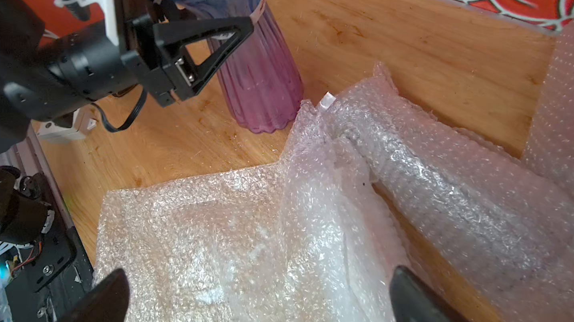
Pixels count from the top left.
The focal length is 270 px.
required lateral move for the bubble wrap seen at column 218, row 247:
left
fingertips → the vase seen at column 256, row 70:
24 cm
fingertip plane to the bubble wrap seen at column 218, row 247:
20 cm
